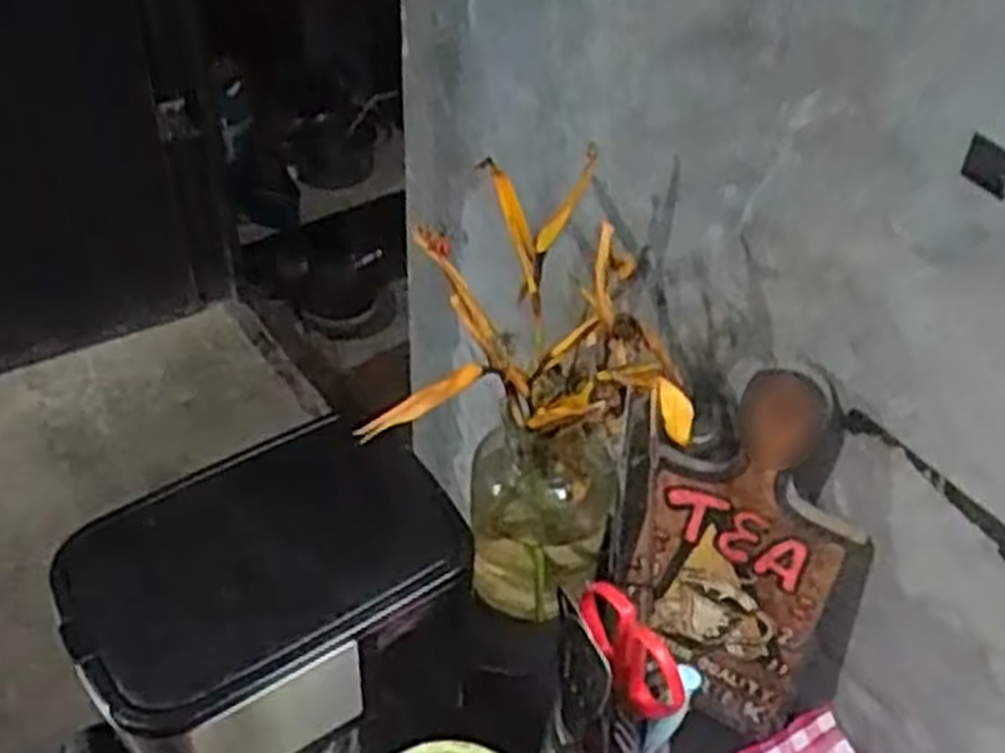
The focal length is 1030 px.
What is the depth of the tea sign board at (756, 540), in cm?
69.8
